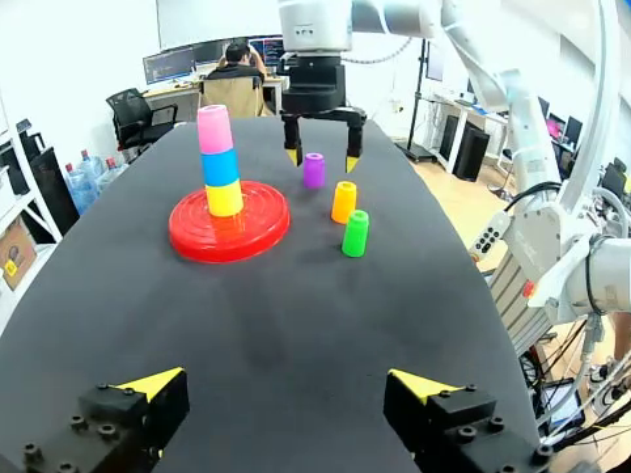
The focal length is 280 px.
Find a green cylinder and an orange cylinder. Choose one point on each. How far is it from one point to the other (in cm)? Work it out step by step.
Green cylinder: at (355, 237), depth: about 31.4 cm
Orange cylinder: at (346, 189), depth: about 35.0 cm
Offset in the image plane: about 7.0 cm
Depth offset = 35.0 - 31.4 = 3.6 cm
Distance = sqrt(offset in the image plane^2 + depth offset^2) = sqrt(7.0^2 + 3.6^2) = 7.9 cm
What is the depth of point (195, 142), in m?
0.66
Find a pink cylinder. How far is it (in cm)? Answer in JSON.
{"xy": [212, 117], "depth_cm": 26.9}
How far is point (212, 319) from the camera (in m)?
0.27
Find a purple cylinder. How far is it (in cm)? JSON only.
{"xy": [314, 161], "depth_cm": 42.4}
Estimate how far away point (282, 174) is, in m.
0.49
